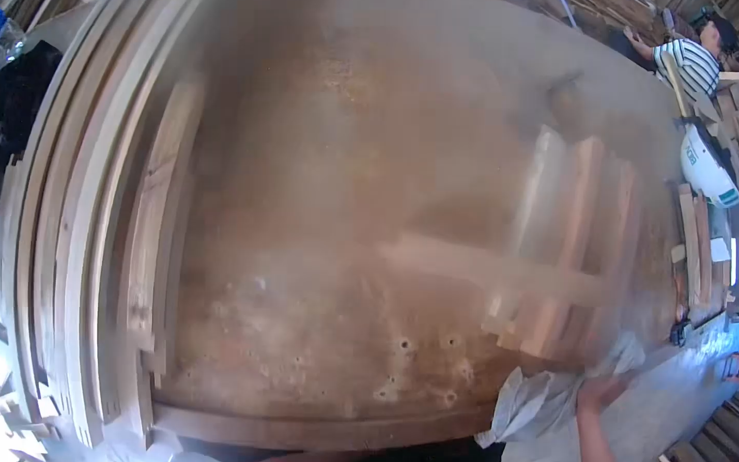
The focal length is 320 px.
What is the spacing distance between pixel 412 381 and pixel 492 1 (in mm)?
644

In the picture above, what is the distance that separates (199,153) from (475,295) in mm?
394

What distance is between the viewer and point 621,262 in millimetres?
386

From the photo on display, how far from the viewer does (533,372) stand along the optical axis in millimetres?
399

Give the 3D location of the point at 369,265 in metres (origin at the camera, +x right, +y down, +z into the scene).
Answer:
(0.000, 0.042, 0.386)

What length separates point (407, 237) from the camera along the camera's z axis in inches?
15.45

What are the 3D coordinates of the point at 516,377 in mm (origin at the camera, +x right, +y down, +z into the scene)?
(209, 215, 394)

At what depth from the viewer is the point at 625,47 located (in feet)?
3.623

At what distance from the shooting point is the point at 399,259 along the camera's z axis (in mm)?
388

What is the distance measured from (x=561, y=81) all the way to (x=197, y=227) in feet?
2.044

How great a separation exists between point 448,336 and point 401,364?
0.237ft

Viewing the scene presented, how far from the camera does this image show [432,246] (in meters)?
0.392

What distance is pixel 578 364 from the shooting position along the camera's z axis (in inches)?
15.07

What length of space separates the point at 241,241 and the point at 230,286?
0.056 m

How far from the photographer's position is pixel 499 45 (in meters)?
0.437

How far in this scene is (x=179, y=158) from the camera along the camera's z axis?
0.301 m

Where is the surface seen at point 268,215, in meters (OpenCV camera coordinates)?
(-0.123, -0.018, 0.374)
